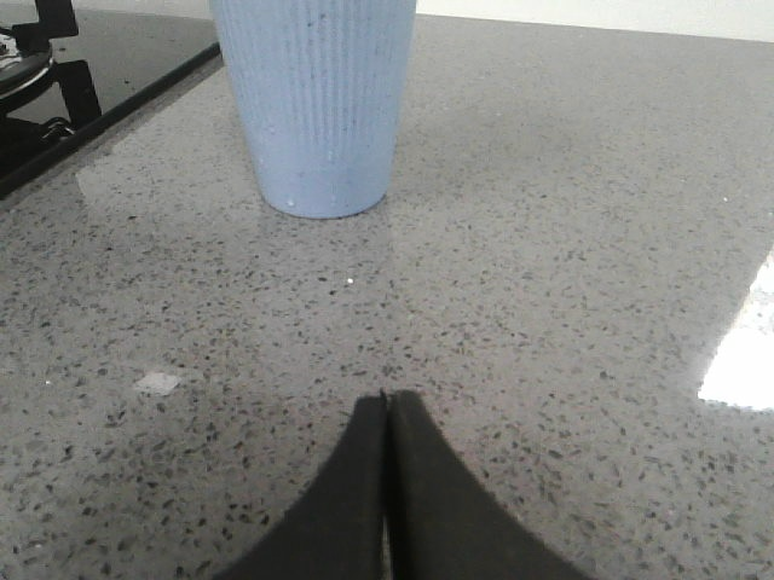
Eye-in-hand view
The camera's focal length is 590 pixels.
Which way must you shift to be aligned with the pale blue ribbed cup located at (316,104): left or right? Left
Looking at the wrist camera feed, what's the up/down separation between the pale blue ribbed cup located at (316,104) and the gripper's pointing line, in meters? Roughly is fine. 0.05 meters up
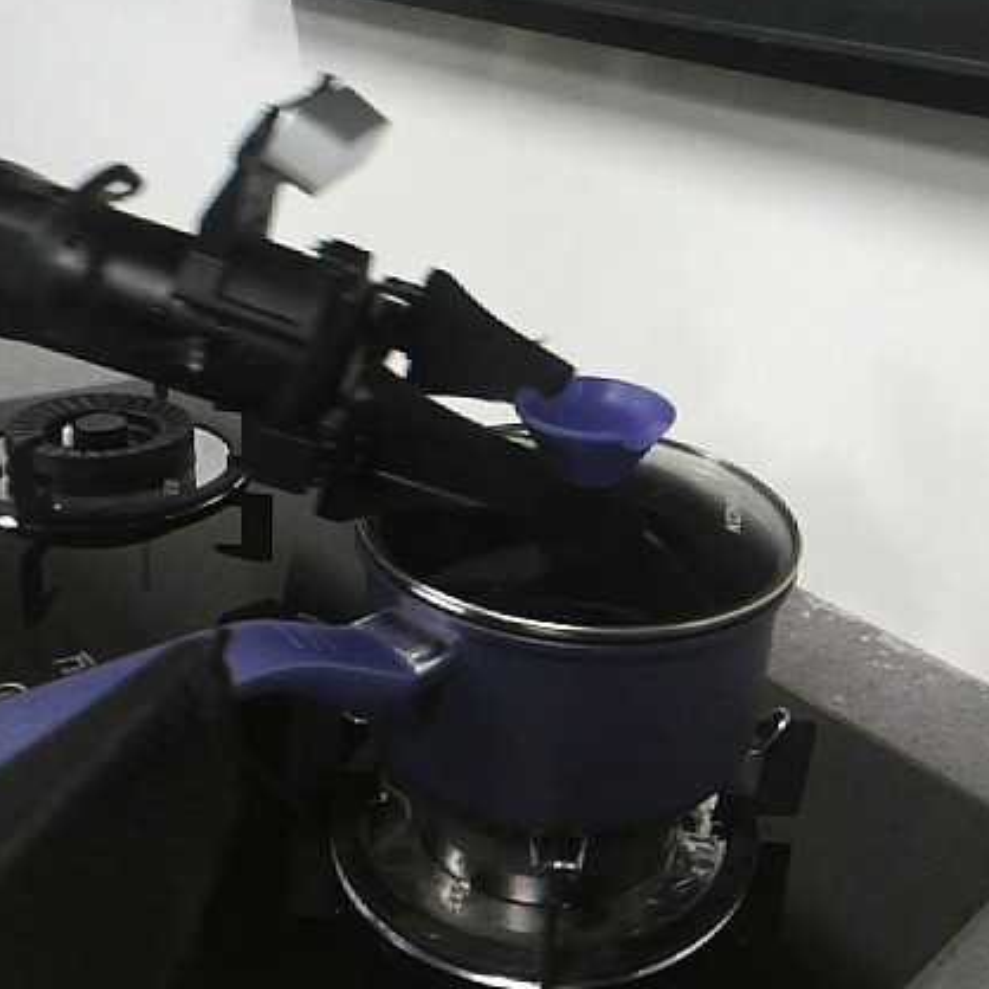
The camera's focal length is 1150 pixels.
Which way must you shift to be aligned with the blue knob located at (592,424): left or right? Left
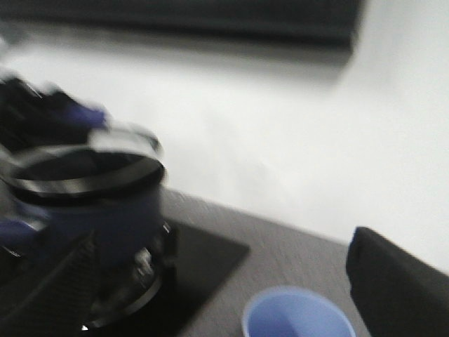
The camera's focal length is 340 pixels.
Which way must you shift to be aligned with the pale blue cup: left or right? Right
